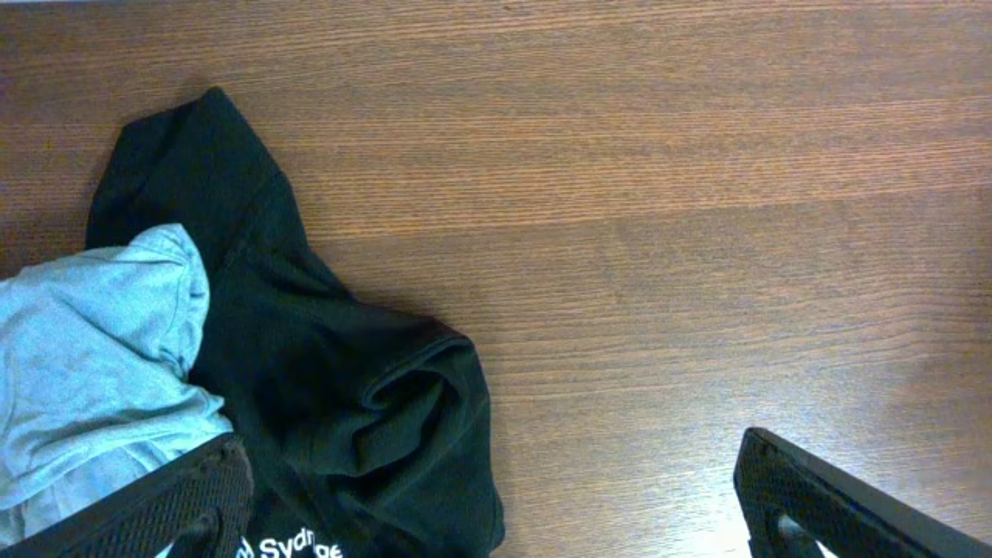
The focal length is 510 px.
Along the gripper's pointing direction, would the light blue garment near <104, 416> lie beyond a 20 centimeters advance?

No

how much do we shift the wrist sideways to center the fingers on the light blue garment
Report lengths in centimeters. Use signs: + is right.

-18.6

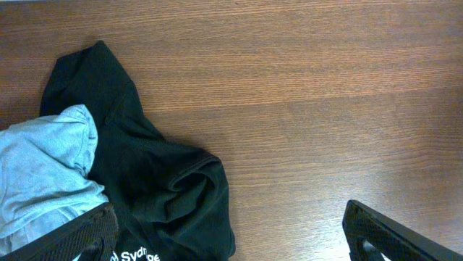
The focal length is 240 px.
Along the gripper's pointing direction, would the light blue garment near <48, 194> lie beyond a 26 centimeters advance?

No

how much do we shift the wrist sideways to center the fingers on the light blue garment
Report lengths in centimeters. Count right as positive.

-18.6

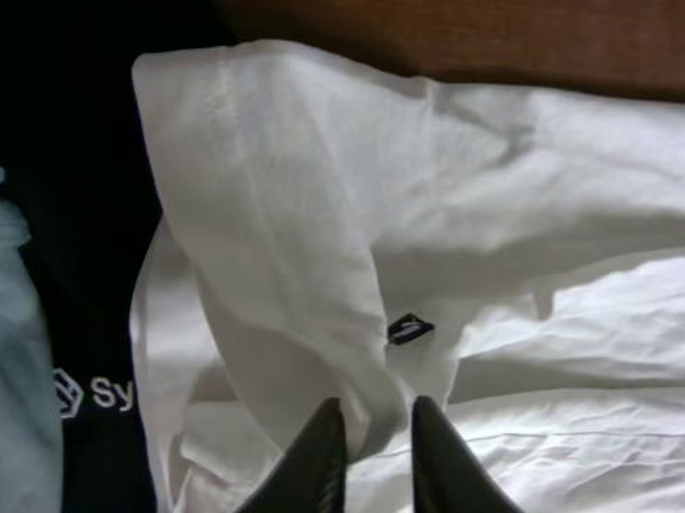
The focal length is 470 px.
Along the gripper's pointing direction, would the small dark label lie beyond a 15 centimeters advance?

No

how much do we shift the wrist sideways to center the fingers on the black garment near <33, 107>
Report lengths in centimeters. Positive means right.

-10.3

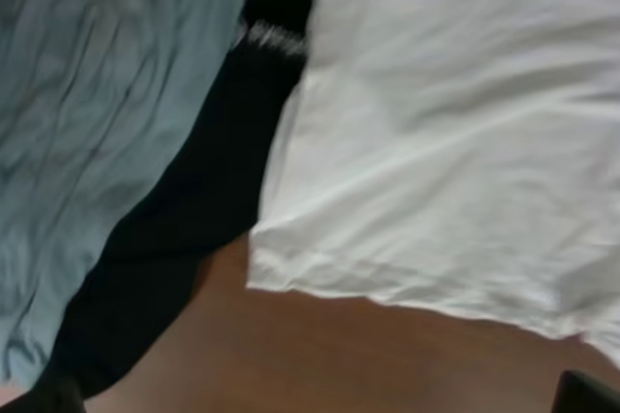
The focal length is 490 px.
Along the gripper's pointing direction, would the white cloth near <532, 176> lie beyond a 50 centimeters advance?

No

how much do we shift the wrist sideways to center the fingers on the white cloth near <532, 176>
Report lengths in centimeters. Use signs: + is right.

16.4

